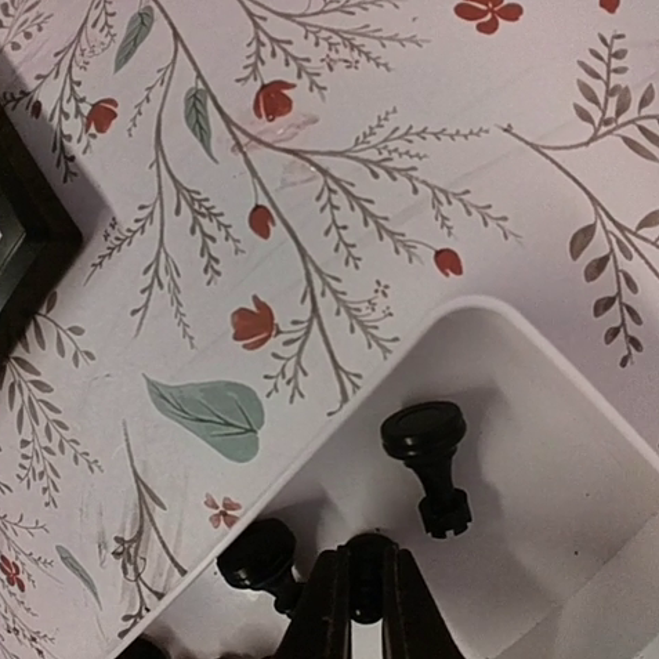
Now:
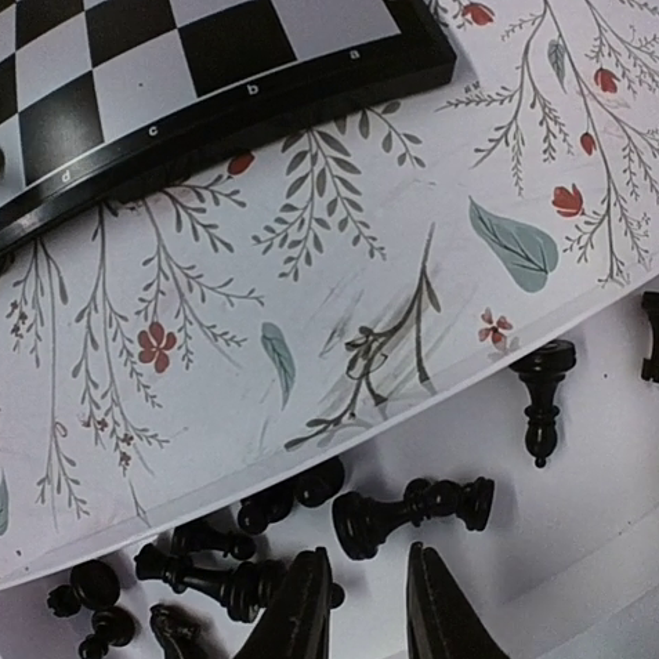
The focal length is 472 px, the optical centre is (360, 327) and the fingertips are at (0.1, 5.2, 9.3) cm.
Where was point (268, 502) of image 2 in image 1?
out of view
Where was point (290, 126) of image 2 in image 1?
out of view
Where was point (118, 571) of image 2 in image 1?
out of view
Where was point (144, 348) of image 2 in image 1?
[6, 575]
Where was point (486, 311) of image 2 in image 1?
[207, 497]
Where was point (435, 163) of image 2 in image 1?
[103, 350]
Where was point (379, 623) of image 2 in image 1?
out of view
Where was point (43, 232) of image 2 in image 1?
out of view
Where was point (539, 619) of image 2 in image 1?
out of view
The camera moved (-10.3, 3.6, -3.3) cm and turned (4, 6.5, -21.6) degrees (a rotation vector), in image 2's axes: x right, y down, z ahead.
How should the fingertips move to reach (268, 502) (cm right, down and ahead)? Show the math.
In image 1: out of view, so can't triangulate
Depth by eye ≈ 12.4 cm
Right of the camera ≈ -2.5 cm
Down from the camera ≈ 4.9 cm
From the fingertips = (right, down, depth) - fingertips = (-2.5, 4.9, 12.4) - (0.1, 5.2, 9.3) = (-2.6, -0.3, 3.1) cm
Is that point where the fingertips would close? no
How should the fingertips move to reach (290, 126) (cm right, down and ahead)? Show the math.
In image 1: out of view, so can't triangulate
Depth by eye ≈ 13.3 cm
Right of the camera ≈ -2.1 cm
Down from the camera ≈ -6.1 cm
From the fingertips = (right, down, depth) - fingertips = (-2.1, -6.1, 13.3) - (0.1, 5.2, 9.3) = (-2.2, -11.3, 4.0) cm
Is that point where the fingertips would close? no
